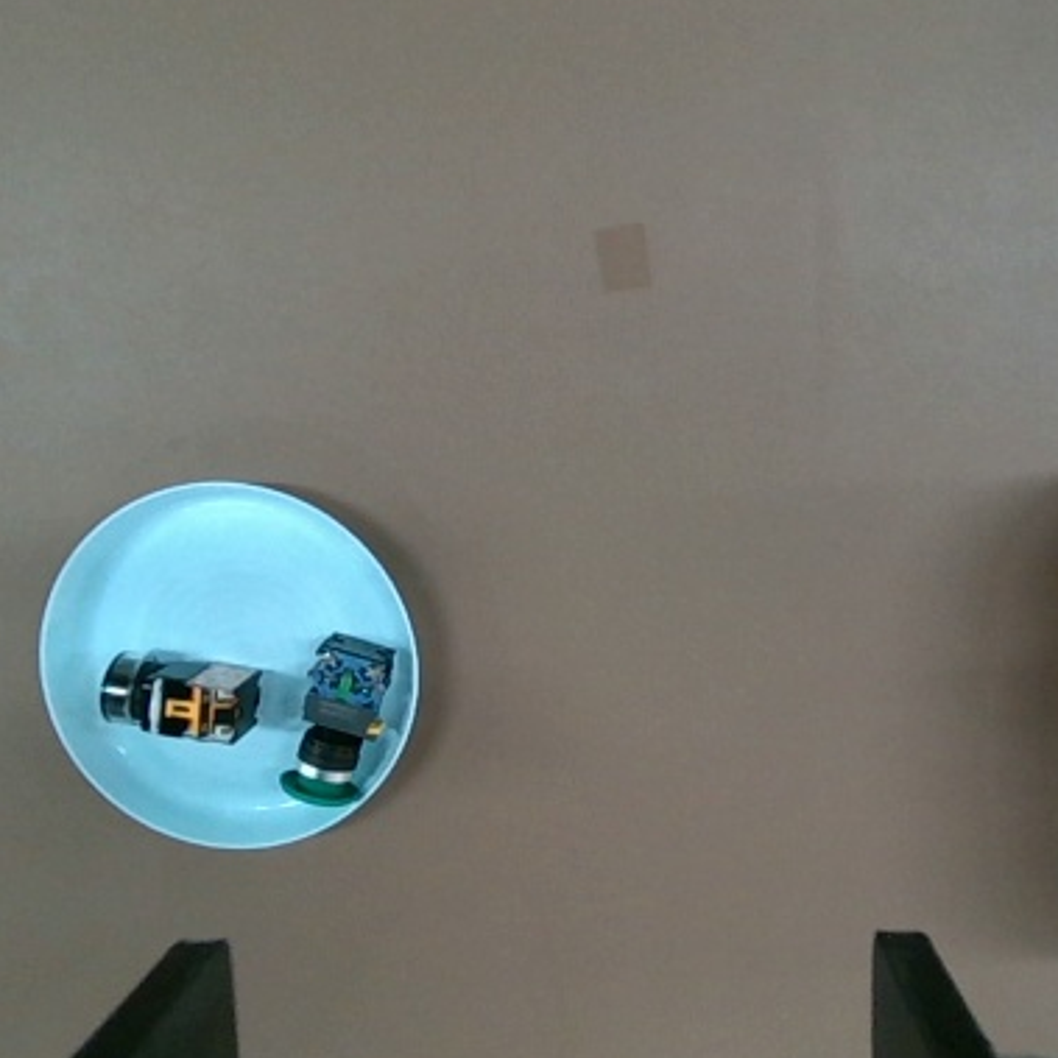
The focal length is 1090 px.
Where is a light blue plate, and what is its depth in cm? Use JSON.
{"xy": [244, 576], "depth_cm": 53.5}
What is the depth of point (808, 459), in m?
0.527
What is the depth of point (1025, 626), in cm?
54.0
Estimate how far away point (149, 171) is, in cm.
50.8
